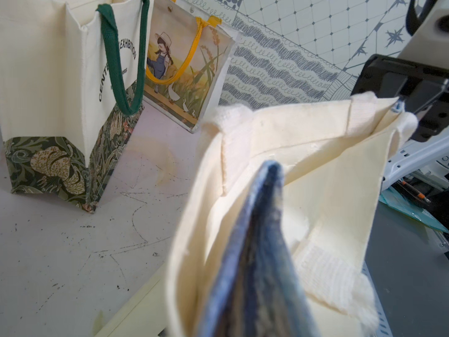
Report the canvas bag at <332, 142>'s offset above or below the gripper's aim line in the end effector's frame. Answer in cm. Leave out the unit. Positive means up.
3.7

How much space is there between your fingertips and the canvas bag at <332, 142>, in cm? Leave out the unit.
14.9

